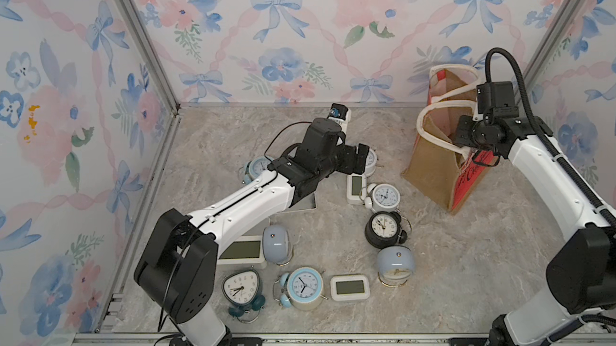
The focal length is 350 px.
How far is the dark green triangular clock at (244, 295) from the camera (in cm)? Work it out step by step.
Actual size ≈ 12.0 cm
Edges: (240, 268), (247, 322)
Size in pixels = √((247 - 240)² + (322 - 268)²) = 54 px
Distance from the camera = focal length × actual size / size in pixels = 350 × 12.0 / 54 = 77.8 cm
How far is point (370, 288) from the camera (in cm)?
83.8
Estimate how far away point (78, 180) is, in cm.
78.6
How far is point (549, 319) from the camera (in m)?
0.556
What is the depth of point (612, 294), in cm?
46.7
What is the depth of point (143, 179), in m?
1.084
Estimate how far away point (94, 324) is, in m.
0.847
